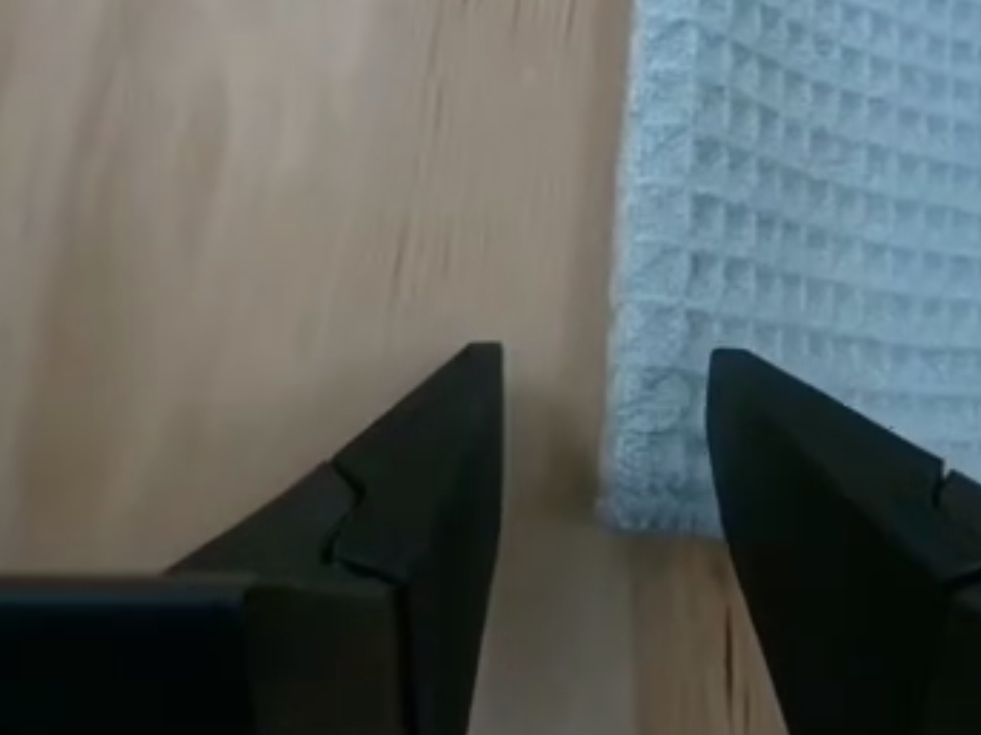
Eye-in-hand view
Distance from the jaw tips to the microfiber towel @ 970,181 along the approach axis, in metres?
approx. 0.057 m

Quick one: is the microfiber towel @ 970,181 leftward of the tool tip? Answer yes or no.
no

